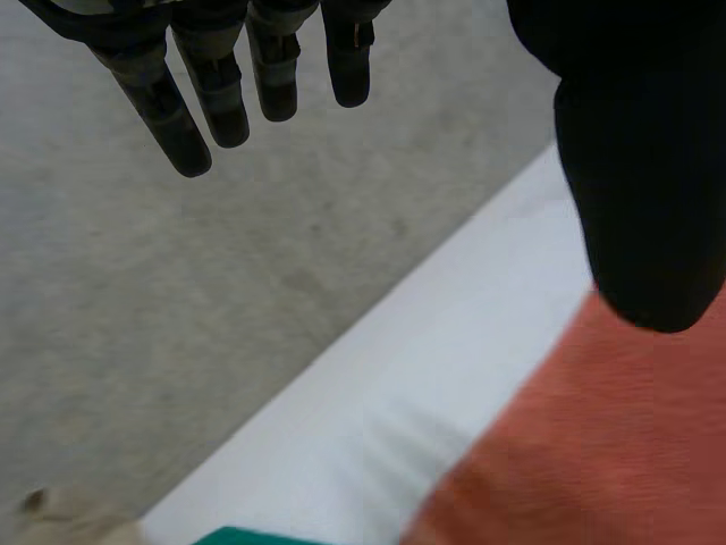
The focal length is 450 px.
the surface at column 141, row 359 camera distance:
56.7 centimeters
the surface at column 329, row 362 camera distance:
60.4 centimeters
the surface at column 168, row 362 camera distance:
58.0 centimeters
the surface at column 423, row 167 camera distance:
72.9 centimeters
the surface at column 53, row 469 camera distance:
53.0 centimeters
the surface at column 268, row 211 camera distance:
62.9 centimeters
